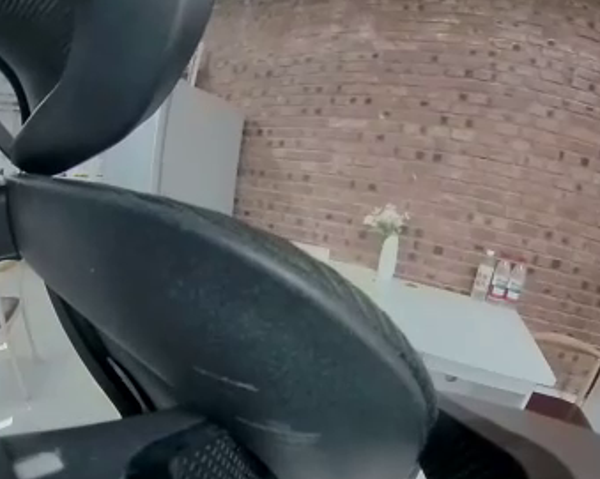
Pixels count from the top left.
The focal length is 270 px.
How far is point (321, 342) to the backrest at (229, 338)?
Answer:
23 mm
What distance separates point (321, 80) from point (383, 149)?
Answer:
527 mm
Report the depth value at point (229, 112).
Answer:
1418 mm
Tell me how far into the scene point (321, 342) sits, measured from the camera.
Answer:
61 mm
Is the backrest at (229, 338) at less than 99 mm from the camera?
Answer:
yes
